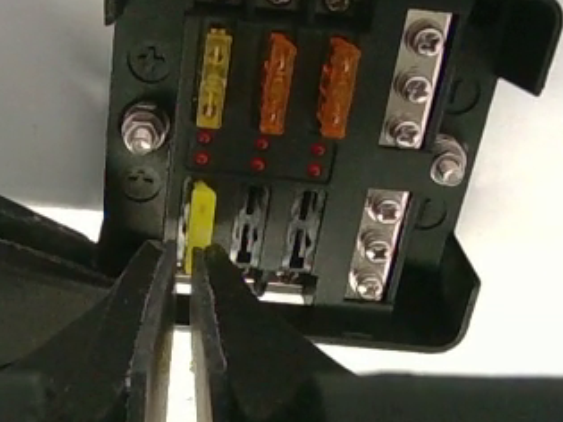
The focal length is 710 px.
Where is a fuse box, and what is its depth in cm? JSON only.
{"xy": [302, 92], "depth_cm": 14.7}
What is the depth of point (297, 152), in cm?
15.2
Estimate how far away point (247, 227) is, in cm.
16.1
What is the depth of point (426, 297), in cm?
16.9
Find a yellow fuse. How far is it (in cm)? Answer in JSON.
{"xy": [215, 59], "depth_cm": 13.8}
